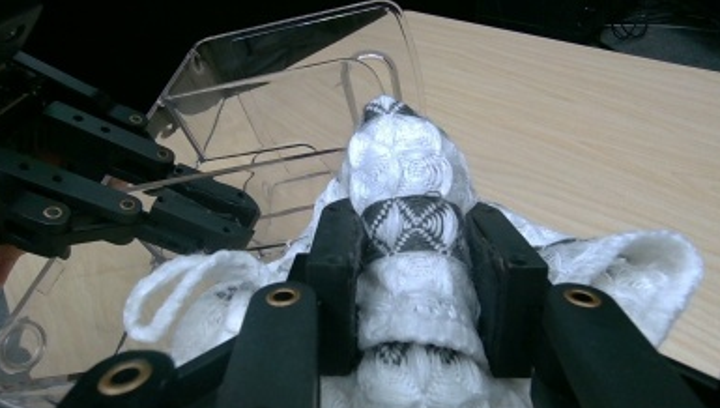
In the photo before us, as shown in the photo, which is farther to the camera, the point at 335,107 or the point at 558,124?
the point at 558,124

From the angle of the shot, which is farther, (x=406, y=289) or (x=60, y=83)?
(x=60, y=83)

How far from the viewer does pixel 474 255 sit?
0.087 metres

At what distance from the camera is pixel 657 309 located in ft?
0.290

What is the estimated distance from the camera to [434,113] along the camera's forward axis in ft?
1.372

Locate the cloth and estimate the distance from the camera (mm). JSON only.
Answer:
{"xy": [401, 169], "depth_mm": 104}

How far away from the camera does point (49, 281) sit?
0.505 feet

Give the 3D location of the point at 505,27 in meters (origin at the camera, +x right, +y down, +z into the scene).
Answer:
(0.606, -0.733, 1.662)

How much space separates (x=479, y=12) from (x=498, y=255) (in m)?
1.851

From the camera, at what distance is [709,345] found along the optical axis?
213 mm

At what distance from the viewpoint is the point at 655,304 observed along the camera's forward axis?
0.089 meters

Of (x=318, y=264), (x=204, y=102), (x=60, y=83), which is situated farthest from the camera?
(x=204, y=102)

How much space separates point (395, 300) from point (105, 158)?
0.154 meters

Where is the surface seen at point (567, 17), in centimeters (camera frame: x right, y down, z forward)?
(80.6, -72.2, 154.4)

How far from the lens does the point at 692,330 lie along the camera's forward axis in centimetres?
22.0

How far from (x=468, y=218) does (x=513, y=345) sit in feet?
0.100

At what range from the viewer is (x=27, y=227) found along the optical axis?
0.450 feet

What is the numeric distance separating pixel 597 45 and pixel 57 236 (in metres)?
1.965
